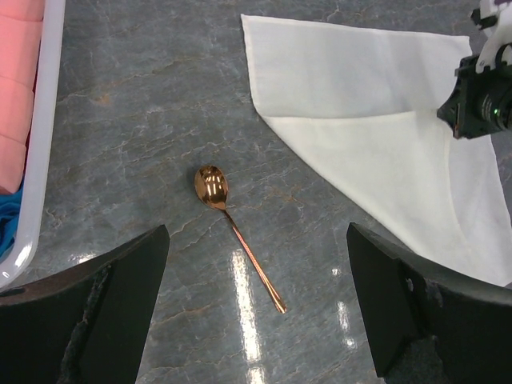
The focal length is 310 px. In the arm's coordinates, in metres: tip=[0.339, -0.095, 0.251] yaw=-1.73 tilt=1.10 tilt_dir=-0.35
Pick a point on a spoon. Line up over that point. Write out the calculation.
Spoon: at (210, 182)
Spot straight below the gripper: (188, 244)
Offset right in the image ≈ 0.019 m
Offset up in the image ≈ 0.070 m
Image right, in the arm's axes = (cos(yaw), sin(yaw)) = (cos(-1.73), sin(-1.73)) = (-0.159, -0.987)
Image up, in the arm's axes = (-sin(yaw), cos(yaw)) = (0.987, -0.159)
Move = offset right × image right + offset up × image up = 0.019 × (-0.159, -0.987) + 0.070 × (0.987, -0.159) = (0.066, -0.030) m
Goal = tip + move = (0.339, -0.095) + (0.066, -0.030) = (0.405, -0.125) m
Distance to move = √(0.066² + (-0.030)²) = 0.072 m
Already lined up (within 0.02 m)? 0.072 ≥ 0.02, so no
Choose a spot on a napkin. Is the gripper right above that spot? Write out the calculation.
Napkin: at (350, 96)
Spot straight below the gripper: (188, 244)
Offset right in the image ≈ 0.241 m
Offset up in the image ≈ 0.230 m
Image right, in the arm's axes = (cos(yaw), sin(yaw)) = (cos(-1.73), sin(-1.73)) = (-0.159, -0.987)
Image up, in the arm's axes = (-sin(yaw), cos(yaw)) = (0.987, -0.159)
Move = offset right × image right + offset up × image up = 0.241 × (-0.159, -0.987) + 0.230 × (0.987, -0.159) = (0.189, -0.274) m
Goal = tip + move = (0.339, -0.095) + (0.189, -0.274) = (0.528, -0.369) m
Distance to move = √(0.189² + (-0.274)²) = 0.333 m
Lined up (within 0.02 m)? 0.333 ≥ 0.02, so no
